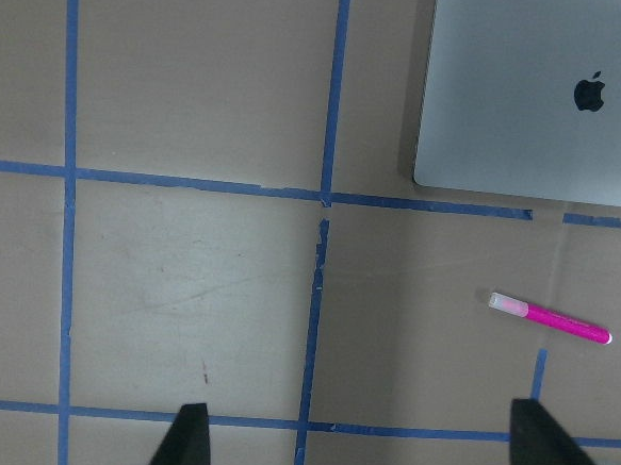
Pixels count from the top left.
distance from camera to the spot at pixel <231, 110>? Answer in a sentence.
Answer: From the viewpoint of this photo, the spot at pixel <231, 110> is 455 mm away.
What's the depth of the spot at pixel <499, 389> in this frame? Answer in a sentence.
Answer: Seen from the camera, the spot at pixel <499, 389> lies at a depth of 511 mm.
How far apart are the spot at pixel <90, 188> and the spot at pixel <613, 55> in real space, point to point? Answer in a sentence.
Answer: The segment joining the spot at pixel <90, 188> and the spot at pixel <613, 55> has a length of 501 mm.
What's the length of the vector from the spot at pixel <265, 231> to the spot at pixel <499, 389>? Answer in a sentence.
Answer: From the spot at pixel <265, 231> to the spot at pixel <499, 389> it is 294 mm.
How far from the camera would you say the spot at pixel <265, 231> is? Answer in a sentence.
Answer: From where the picture was taken, the spot at pixel <265, 231> is about 475 mm away.
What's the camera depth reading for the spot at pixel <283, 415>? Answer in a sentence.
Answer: The distance between the lens and the spot at pixel <283, 415> is 508 mm.
